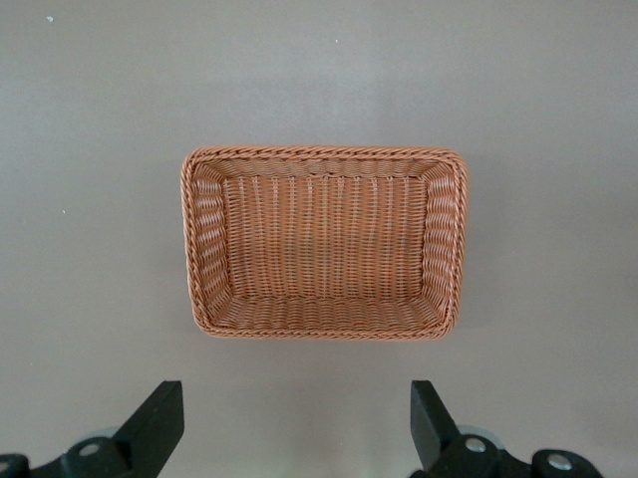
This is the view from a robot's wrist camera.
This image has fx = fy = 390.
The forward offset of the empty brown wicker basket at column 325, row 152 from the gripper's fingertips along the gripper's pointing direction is 0.300 metres.
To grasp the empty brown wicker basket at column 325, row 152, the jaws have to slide right.
